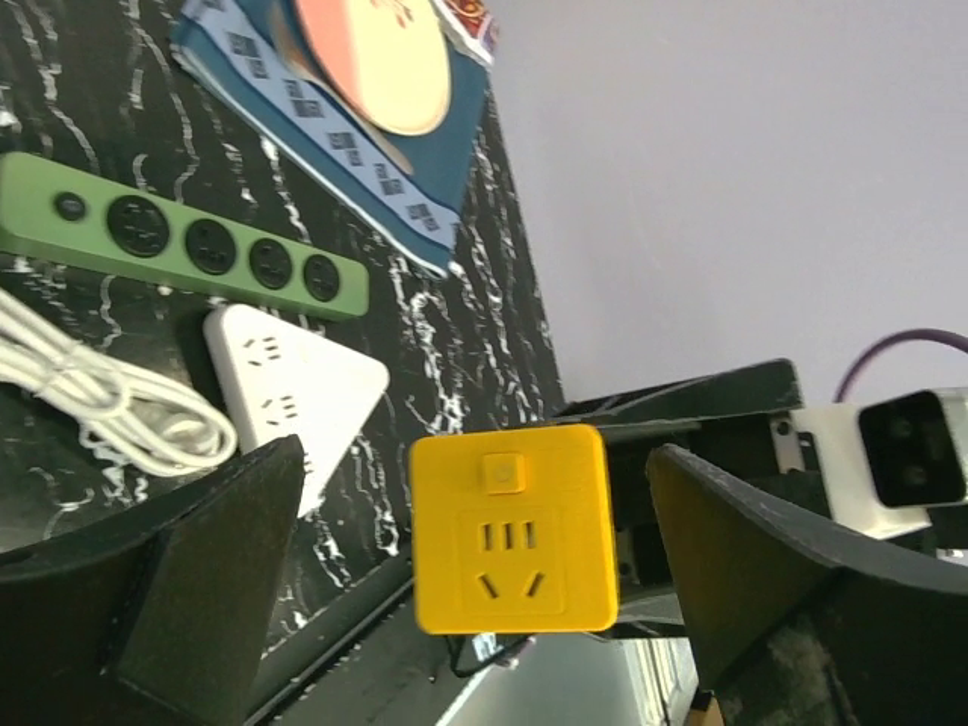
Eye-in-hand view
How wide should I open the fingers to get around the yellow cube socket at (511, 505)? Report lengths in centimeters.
5.9 centimeters, roughly.

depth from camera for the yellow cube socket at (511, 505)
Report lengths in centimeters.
Its depth is about 17.4 centimeters.

